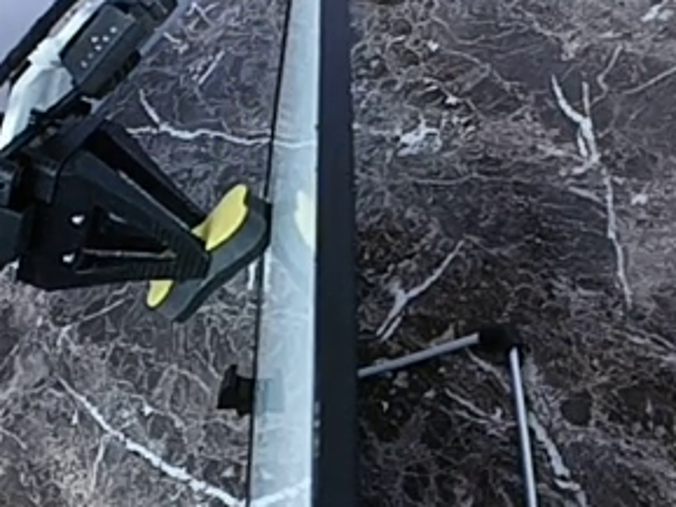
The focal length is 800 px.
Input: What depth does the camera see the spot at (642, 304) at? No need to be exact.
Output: approximately 36 centimeters
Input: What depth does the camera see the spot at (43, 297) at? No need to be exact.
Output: approximately 64 centimeters
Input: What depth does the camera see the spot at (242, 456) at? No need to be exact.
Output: approximately 43 centimeters
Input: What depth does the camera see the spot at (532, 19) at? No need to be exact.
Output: approximately 51 centimeters
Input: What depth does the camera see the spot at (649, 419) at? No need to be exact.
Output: approximately 33 centimeters
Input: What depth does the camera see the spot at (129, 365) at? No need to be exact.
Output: approximately 53 centimeters
